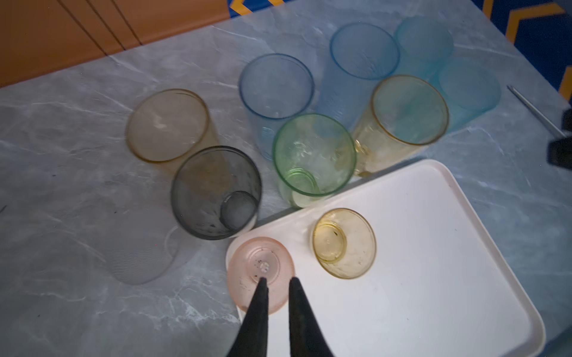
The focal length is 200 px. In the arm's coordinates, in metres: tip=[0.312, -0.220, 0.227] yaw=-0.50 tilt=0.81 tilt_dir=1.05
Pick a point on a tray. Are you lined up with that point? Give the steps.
Tray: pixel (439, 299)
Where the gripper would land if lowered straight down: (272, 264)
Offset right in the picture ≈ 0.238 m
Offset up in the picture ≈ -0.043 m
Picture right, in the arm's axes = (cos(yaw), sin(yaw)) = (cos(-0.50), sin(-0.50)) = (0.878, -0.479)
Picture up, in the arm's axes = (-sin(yaw), cos(yaw)) = (0.479, 0.878)
Move = offset right × picture right + offset up × picture up = 0.238 × (0.878, -0.479) + (-0.043) × (0.479, 0.878) = (0.188, -0.152) m
New position = tip + move = (0.312, -0.220) + (0.188, -0.152) = (0.500, -0.372) m
Distance to move = √(0.188² + (-0.152)²) = 0.242 m
Lined up (within 0.02 m)? 0.242 ≥ 0.02, so no
